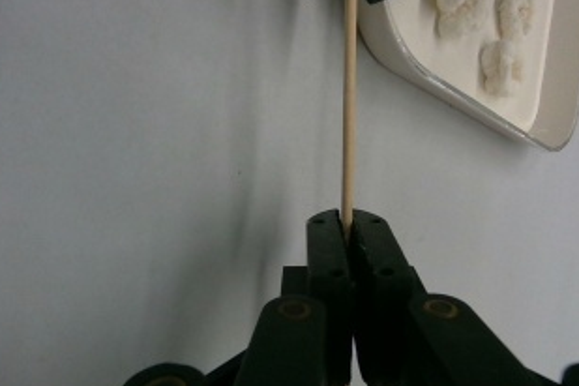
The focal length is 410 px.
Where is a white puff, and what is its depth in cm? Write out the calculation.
Position in the image: (501, 62)
Edges: (498, 42), (506, 96)
Apparent span = √((506 - 498)² + (96 - 42)²) = 55 px
Real span ≈ 2.3 cm
Distance = focal length × real span / apparent span = 410 × 2.3 / 55 = 17.1 cm
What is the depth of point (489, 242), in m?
0.194
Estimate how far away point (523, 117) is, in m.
0.200
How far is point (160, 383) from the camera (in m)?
0.055
